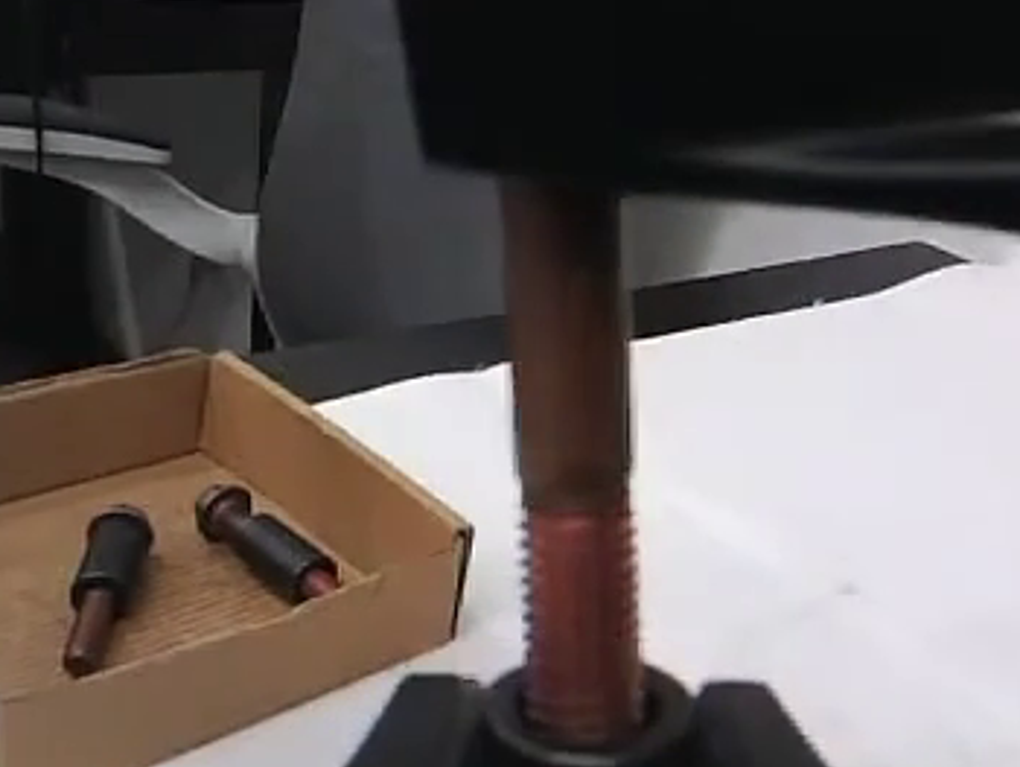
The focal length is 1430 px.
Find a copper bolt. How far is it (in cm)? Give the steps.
Position in the image: (563, 287)
Edge pixels: (561, 188), (588, 747)
Apparent size = √((588 - 561)² + (747 - 188)²) = 560 px
Physical size ≈ 4.1 cm
Distance = focal length × physical size / apparent size = 1430 × 4.1 / 560 = 10.5 cm
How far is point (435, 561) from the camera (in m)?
0.424
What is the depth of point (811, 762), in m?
0.100
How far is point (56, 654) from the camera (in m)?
0.418
